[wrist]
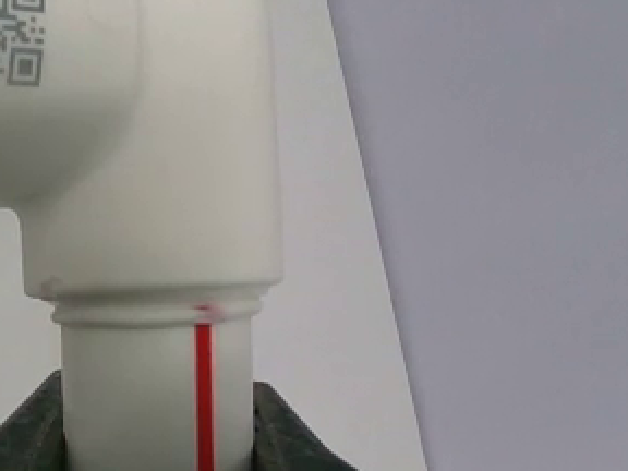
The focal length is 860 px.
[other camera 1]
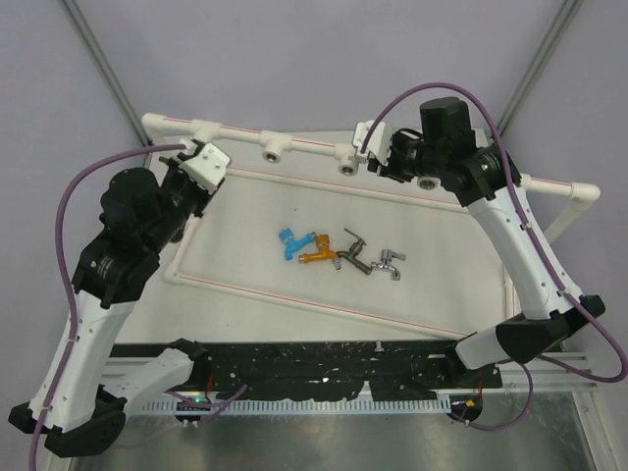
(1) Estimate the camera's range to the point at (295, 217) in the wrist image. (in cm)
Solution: about 64.7 cm
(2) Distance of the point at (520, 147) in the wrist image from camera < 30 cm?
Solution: no
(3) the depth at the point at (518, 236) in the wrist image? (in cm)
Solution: about 62.3 cm
